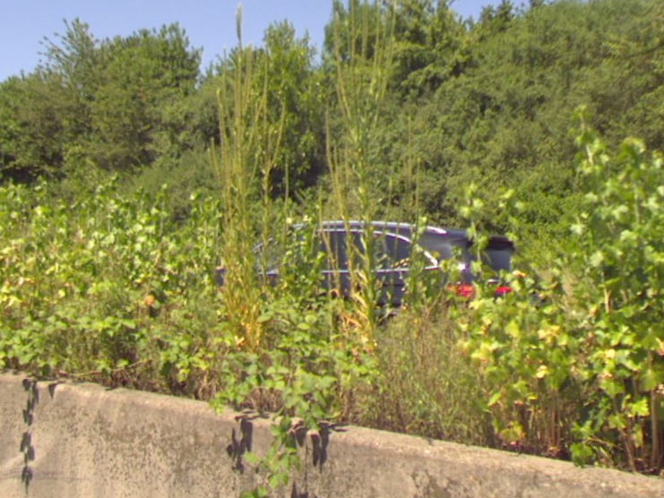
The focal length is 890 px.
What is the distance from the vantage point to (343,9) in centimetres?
353

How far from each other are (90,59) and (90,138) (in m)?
4.42

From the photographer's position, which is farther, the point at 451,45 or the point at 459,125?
the point at 451,45

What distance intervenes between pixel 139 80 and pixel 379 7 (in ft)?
134

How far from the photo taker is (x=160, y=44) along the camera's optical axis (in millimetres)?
44113

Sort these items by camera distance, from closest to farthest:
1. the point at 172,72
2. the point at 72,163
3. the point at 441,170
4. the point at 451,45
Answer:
the point at 441,170 → the point at 451,45 → the point at 72,163 → the point at 172,72

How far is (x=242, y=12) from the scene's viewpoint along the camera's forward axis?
12.0ft

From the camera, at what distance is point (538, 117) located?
28.9 metres

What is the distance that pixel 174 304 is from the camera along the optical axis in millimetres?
4323

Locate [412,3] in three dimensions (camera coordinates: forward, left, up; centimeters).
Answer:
(349, -31, 94)

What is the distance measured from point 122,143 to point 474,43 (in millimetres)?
17807

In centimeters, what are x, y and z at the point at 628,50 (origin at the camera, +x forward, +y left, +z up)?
(2708, -880, 577)

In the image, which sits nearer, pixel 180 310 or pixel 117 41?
pixel 180 310

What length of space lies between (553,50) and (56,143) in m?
25.9

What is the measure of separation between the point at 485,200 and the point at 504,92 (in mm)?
28095

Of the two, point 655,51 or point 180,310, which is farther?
point 655,51

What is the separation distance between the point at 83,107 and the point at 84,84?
325cm

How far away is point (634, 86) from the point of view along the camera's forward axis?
2668cm

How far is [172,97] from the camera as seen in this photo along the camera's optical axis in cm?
4158

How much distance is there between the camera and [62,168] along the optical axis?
4462 centimetres

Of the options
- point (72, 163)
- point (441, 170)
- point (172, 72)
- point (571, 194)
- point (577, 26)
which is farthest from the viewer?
point (172, 72)

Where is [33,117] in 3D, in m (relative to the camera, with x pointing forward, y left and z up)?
(42.39, 14.53, 6.22)

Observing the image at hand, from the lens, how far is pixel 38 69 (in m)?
44.1
